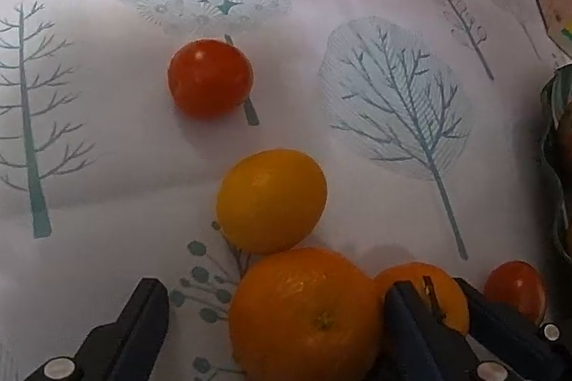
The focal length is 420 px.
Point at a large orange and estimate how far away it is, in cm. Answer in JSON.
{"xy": [305, 321], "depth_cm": 10.3}
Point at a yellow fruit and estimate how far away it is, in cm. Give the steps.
Position in the image: (271, 201)
Edge pixels: (216, 201), (325, 201)
Span in pixels = 325 - 216 = 109 px
Real span ~ 3.4 cm
Depth = focal length * real span / span in pixels = 420 * 3.4 / 109 = 13.1 cm
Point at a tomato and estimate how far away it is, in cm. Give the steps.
Position in the image: (210, 78)
Edge pixels: (171, 96), (246, 58)
Span in pixels = sqrt((246 - 171)**2 + (96 - 58)**2) = 84 px
Real span ~ 2.8 cm
Depth = focal length * real span / span in pixels = 420 * 2.8 / 84 = 14.0 cm
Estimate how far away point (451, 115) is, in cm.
20.3
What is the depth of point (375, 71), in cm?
19.2
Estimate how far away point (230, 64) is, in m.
0.14
